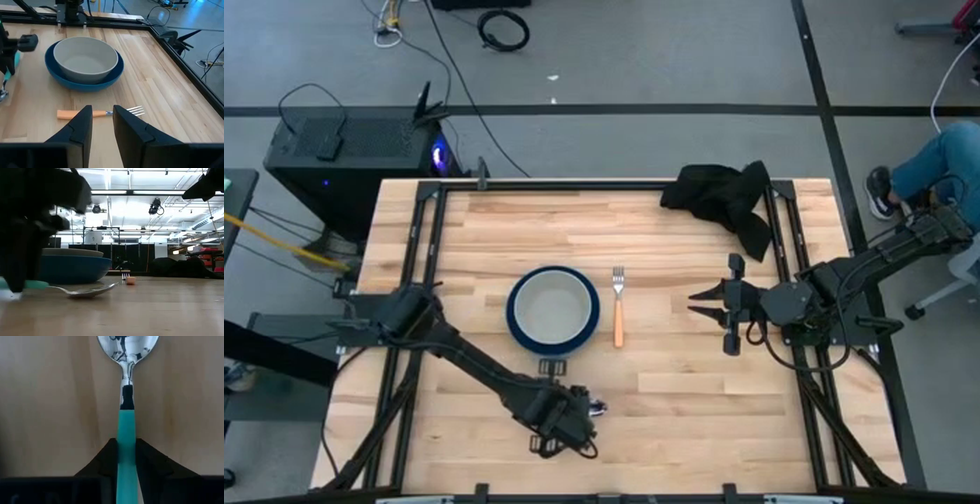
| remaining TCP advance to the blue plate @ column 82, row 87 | 9.2 inches. |
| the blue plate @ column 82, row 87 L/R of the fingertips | Left. |
